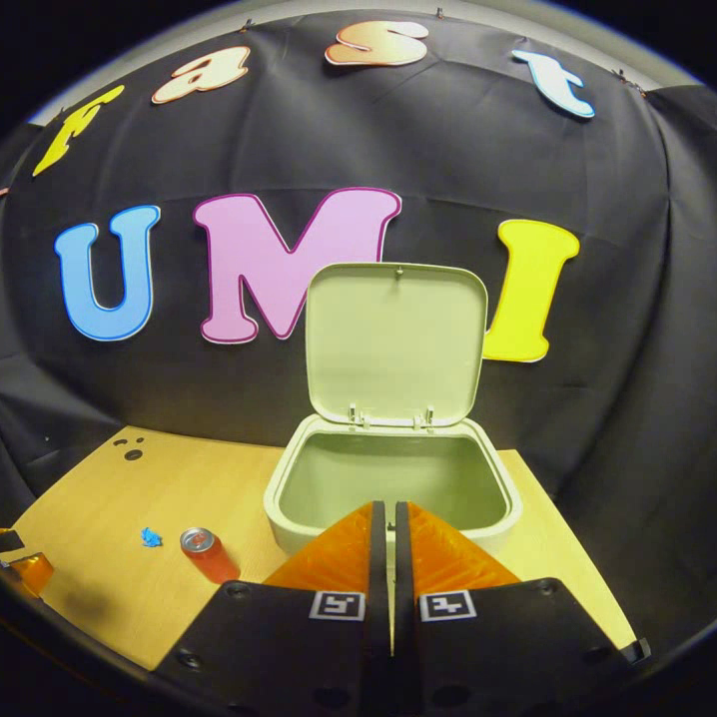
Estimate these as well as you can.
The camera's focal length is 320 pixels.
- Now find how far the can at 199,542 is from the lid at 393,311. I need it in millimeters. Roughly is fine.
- 414 millimeters
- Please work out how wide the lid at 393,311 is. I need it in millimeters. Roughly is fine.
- 180 millimeters
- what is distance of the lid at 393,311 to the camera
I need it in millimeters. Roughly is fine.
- 307 millimeters
